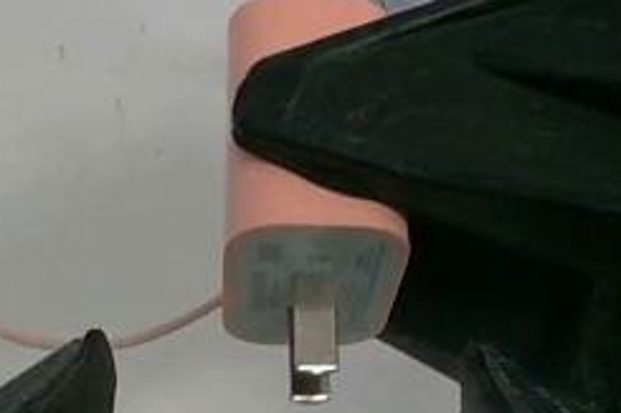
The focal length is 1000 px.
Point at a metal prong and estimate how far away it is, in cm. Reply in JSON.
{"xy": [313, 317], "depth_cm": 15.0}
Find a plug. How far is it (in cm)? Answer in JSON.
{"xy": [313, 264], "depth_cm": 14.4}
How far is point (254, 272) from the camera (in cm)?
14.6
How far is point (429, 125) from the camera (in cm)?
13.6
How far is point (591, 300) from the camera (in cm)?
18.4
